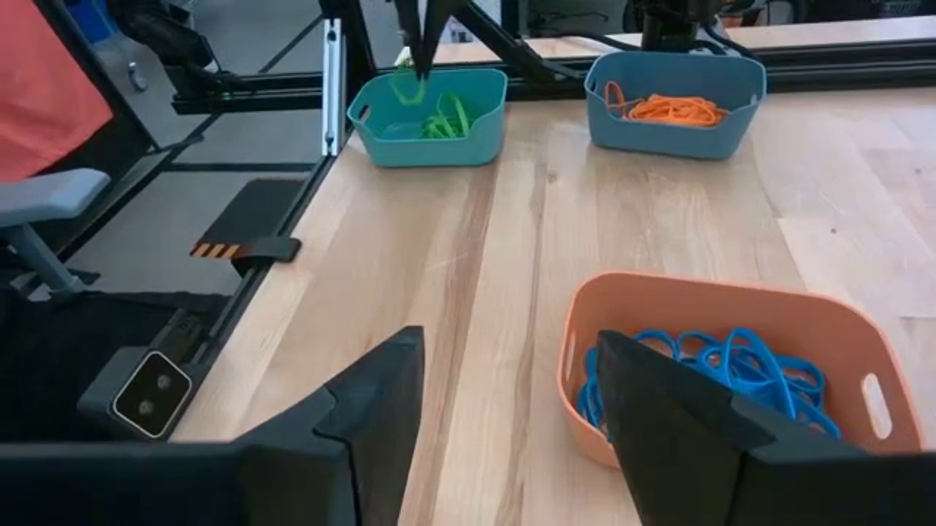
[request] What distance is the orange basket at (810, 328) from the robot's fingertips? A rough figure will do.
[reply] 24 cm
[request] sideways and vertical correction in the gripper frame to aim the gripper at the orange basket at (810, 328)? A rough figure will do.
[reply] right by 18 cm and down by 7 cm
